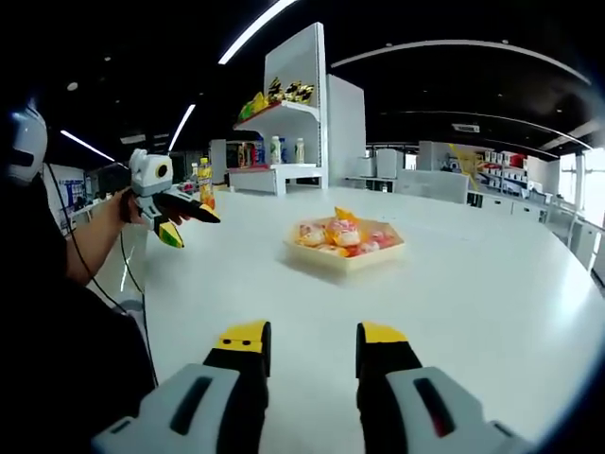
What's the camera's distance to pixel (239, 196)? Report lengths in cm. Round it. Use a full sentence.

Seen from the camera, pixel (239, 196) lies at a depth of 110 centimeters.

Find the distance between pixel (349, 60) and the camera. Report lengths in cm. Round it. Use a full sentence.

From the look of it, pixel (349, 60) is 225 centimeters from the camera.

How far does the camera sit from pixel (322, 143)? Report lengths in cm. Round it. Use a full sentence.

Pixel (322, 143) appears at a camera distance of 118 centimeters.

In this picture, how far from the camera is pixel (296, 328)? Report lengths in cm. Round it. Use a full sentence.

From the lens, pixel (296, 328) is about 18 centimeters away.

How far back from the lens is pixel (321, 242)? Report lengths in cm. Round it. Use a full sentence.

In this image, the depth of pixel (321, 242) is roughly 32 centimeters.

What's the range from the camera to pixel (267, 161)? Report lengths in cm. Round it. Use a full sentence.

The scene depth at pixel (267, 161) is 128 centimeters.

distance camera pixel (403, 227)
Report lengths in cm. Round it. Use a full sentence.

Pixel (403, 227) appears at a camera distance of 48 centimeters.

